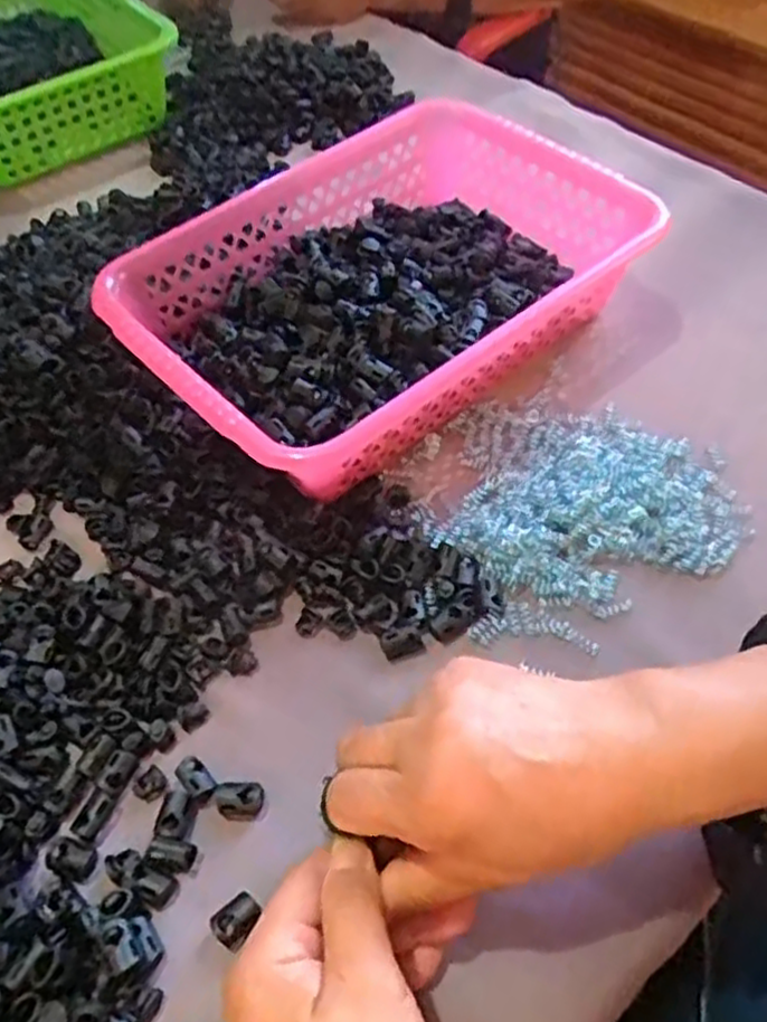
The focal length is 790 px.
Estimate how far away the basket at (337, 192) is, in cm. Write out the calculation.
Edge pixels: (191, 408), (561, 146)
Real span: about 28.6 cm
Apparent span = sqrt((561 - 191)^2 + (408 - 146)^2) = 453 px
Depth = focal length * real span / apparent span = 790 * 28.6 / 453 = 49.9 cm
